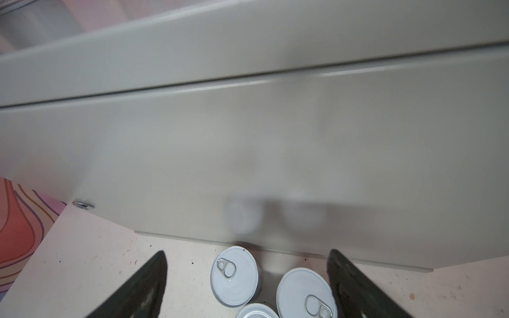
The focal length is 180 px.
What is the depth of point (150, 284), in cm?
7.7
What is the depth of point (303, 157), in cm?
9.4
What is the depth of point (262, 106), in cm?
7.1
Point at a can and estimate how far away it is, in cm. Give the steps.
Pixel: (236, 272)
Edges: (212, 290), (258, 264)
Span in the image = sqrt((258 - 212)**2 + (290 - 264)**2) = 53 px
Real span ~ 7.8 cm
Depth = focal length * real span / span in the image = 180 * 7.8 / 53 = 26.5 cm
